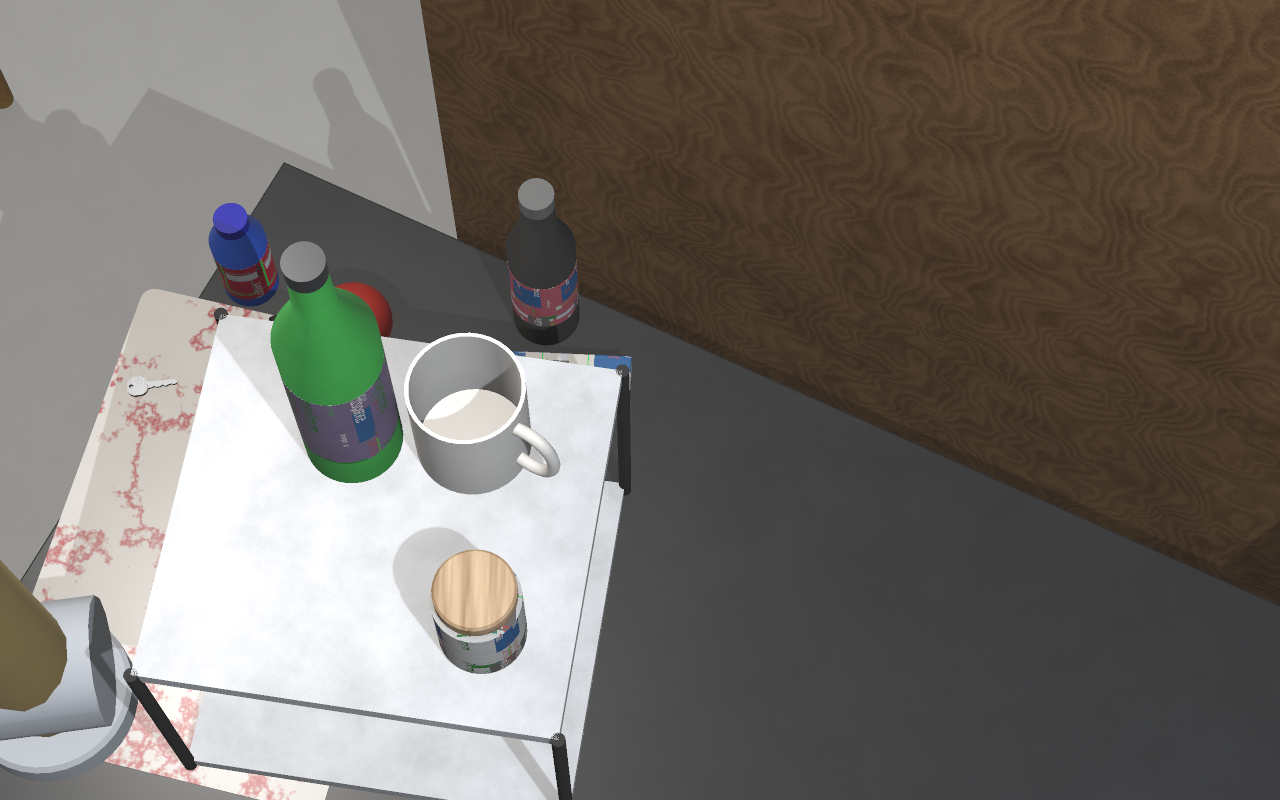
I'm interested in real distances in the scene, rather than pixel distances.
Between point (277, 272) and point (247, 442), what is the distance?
0.370 m

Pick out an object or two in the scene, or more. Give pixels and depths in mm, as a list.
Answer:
- jar (478, 611): 1684 mm
- bottle (243, 256): 2095 mm

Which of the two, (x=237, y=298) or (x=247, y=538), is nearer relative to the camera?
(x=247, y=538)

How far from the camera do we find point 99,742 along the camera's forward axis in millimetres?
1978

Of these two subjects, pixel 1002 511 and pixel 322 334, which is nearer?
pixel 322 334

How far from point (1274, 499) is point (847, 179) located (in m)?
0.586

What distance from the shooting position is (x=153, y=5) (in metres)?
3.198

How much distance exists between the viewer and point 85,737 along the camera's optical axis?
6.496ft

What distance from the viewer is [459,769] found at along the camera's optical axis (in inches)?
78.31

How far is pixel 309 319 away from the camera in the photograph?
5.302 ft

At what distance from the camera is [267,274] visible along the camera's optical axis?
2.144 meters

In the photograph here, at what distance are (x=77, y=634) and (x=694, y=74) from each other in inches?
32.01

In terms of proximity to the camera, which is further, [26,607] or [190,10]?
[190,10]

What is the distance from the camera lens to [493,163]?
2684mm

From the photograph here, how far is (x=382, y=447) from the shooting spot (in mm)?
1797

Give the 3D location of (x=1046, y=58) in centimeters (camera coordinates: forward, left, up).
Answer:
(200.7, -34.1, 28.7)

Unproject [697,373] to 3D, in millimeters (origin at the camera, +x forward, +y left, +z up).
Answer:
(2151, -52, 24)

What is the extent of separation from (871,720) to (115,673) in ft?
2.089
